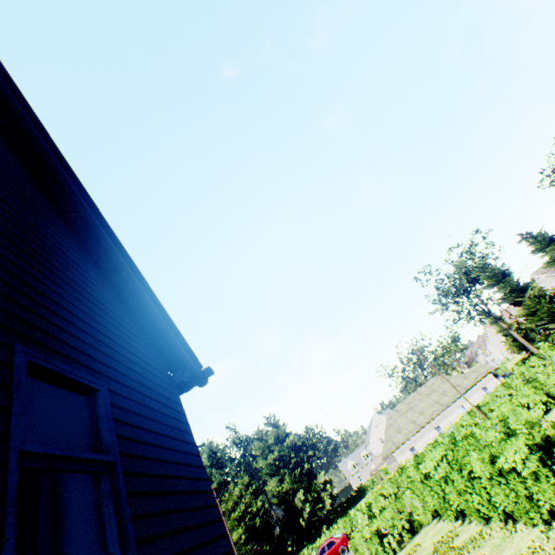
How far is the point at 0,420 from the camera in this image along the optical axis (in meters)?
1.65

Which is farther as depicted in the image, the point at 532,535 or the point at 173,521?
the point at 532,535

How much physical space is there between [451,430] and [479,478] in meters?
14.6

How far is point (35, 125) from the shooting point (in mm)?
4090

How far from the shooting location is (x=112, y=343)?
3514 mm

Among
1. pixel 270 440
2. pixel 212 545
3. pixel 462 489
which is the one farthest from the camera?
pixel 270 440

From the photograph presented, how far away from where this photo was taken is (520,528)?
31.5ft

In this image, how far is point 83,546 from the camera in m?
3.61

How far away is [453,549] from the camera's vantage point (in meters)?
11.8

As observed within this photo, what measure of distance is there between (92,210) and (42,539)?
450 centimetres

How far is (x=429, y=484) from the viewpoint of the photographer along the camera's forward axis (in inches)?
578

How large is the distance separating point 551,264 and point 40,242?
3531 cm

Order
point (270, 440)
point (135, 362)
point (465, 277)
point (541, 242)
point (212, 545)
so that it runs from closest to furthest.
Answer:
point (212, 545) → point (135, 362) → point (541, 242) → point (465, 277) → point (270, 440)

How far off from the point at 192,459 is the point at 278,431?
7037 centimetres

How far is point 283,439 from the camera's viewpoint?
65.1 m

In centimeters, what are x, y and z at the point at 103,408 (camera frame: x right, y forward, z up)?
(-163, 261, -124)

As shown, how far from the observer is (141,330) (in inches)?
189

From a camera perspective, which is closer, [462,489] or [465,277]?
[462,489]

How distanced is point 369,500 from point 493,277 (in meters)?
26.7

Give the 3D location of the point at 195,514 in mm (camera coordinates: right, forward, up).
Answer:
(-914, 3096, -2646)

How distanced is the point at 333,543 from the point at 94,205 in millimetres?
34466

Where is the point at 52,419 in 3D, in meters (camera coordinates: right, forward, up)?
(-3.82, 4.71, -2.41)

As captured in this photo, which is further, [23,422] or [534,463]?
[534,463]
